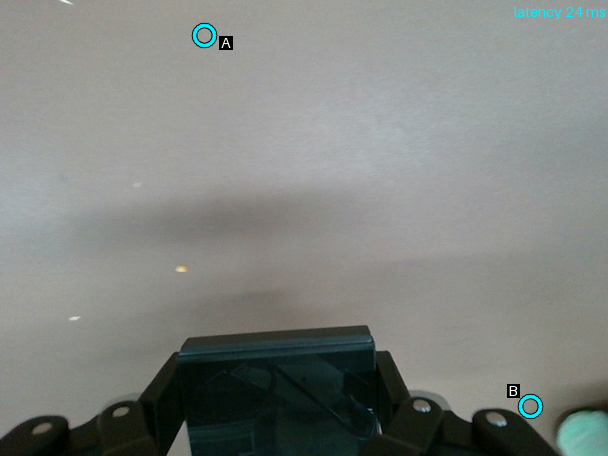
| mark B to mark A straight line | 335 mm |
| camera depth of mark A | 224 mm |
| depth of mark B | 262 mm |
